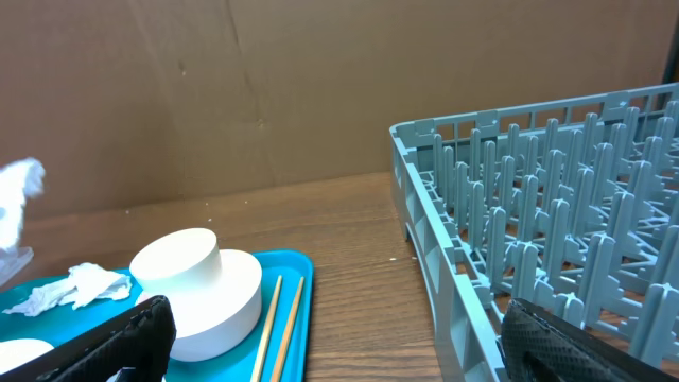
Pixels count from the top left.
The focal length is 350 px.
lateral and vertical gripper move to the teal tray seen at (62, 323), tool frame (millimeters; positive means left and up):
(313, -227)
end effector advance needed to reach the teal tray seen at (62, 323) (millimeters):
215
